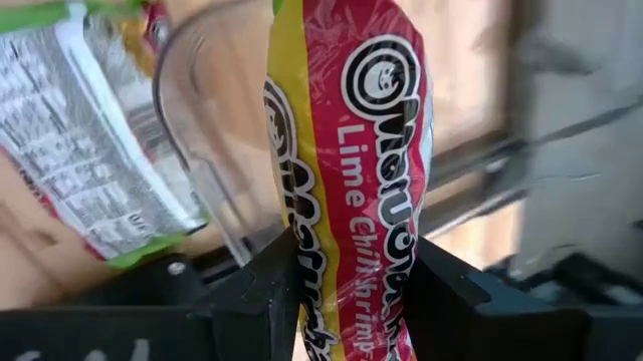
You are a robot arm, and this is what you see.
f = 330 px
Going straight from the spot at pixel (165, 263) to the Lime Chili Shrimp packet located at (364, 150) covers 23.1 cm.
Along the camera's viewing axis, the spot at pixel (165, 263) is 24.8 cm out.
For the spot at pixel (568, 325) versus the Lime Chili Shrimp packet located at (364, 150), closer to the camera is the spot at pixel (568, 325).
